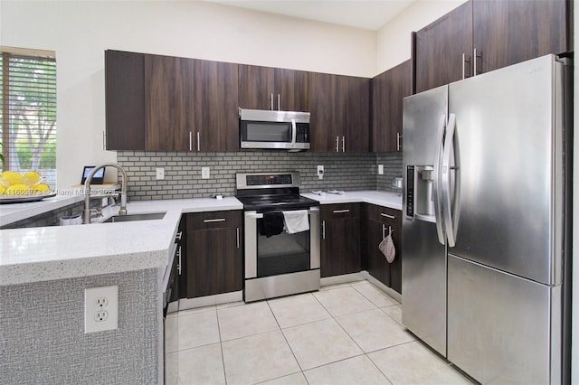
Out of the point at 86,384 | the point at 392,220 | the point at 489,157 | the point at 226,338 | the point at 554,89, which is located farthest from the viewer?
the point at 392,220

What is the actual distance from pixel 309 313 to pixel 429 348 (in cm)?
95

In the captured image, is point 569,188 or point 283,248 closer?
point 569,188

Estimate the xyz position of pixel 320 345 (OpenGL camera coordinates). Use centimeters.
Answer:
(22, -110, -209)

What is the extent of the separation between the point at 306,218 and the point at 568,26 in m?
2.15

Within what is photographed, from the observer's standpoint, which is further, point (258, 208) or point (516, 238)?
point (258, 208)

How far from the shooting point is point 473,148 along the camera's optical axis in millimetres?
1648

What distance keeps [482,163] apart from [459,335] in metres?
1.05

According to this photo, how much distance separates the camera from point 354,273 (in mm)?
3186

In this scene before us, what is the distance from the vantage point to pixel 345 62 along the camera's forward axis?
369 cm

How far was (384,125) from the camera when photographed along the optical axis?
3180mm

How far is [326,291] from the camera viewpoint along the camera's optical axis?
2990 millimetres

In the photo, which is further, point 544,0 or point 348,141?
point 348,141

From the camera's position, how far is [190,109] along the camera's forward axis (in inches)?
108

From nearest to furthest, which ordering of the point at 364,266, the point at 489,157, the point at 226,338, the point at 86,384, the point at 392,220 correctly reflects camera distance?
the point at 86,384 → the point at 489,157 → the point at 226,338 → the point at 392,220 → the point at 364,266

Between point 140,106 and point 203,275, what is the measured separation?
1626 millimetres

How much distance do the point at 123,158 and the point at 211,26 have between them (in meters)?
1.66

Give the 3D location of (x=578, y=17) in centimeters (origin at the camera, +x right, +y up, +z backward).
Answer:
(134, 81, -135)

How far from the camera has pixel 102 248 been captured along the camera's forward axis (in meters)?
0.76

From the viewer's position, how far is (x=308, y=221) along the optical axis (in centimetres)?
288

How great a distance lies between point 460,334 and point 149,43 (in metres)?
3.59

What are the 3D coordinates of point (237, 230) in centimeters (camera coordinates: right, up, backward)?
(-48, -36, -271)

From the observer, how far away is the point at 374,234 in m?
2.97
